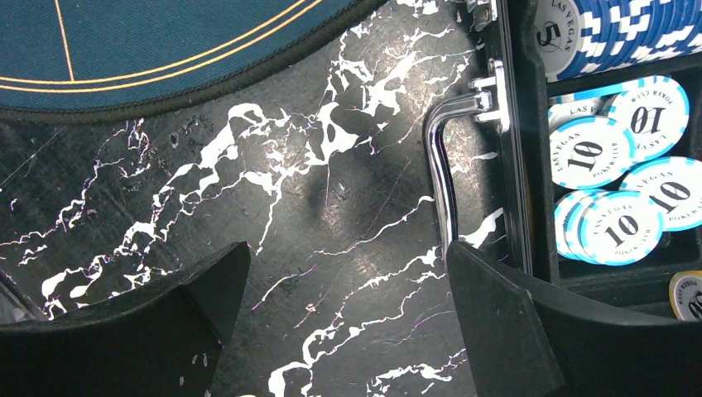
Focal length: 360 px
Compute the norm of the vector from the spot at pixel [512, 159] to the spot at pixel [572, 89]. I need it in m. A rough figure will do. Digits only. 0.04
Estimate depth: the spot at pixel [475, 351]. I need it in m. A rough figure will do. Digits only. 0.12
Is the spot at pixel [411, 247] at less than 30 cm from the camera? yep
